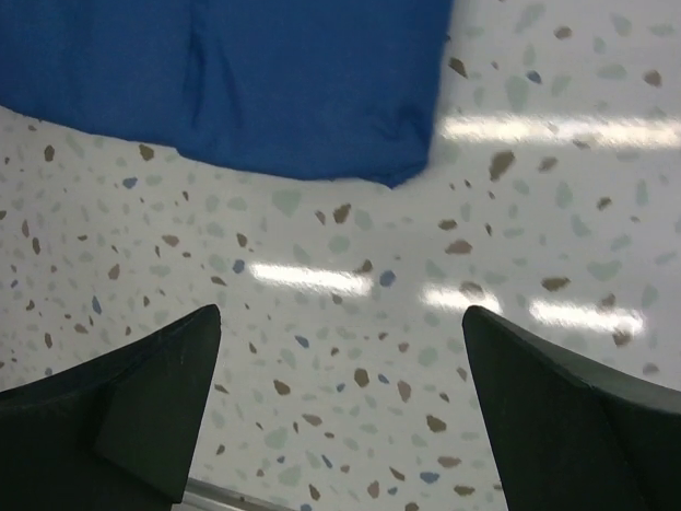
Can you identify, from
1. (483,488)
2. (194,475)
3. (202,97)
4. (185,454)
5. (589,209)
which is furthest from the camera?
(194,475)

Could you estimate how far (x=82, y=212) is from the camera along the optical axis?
46.7 centimetres

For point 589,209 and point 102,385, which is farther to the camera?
point 589,209

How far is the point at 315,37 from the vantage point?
308 millimetres

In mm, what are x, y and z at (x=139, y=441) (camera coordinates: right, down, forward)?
(-43, 40, 91)

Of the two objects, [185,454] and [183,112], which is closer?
[185,454]

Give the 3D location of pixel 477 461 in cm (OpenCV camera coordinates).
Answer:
(12.1, 18.3, 37.5)

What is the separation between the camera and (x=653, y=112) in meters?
0.283

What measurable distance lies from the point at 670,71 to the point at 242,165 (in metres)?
0.309

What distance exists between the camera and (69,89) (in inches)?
16.39

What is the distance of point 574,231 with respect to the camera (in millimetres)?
313

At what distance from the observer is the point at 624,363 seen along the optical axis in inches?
12.56

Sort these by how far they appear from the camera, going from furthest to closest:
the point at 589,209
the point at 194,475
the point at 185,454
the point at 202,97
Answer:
the point at 194,475, the point at 202,97, the point at 589,209, the point at 185,454

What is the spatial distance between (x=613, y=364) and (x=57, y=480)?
14.31 inches

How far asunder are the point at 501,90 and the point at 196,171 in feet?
0.901

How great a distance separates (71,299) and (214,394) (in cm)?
20.8

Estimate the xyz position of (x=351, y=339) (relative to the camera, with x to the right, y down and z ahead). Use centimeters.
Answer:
(1.0, 7.7, 39.1)

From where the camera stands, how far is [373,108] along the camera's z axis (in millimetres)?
310

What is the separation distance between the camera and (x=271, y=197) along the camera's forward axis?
38.9 centimetres

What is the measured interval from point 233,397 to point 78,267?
0.760ft

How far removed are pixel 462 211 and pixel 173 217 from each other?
278mm

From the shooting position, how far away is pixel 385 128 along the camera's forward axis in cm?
31.1

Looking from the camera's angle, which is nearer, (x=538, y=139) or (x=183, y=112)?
(x=538, y=139)
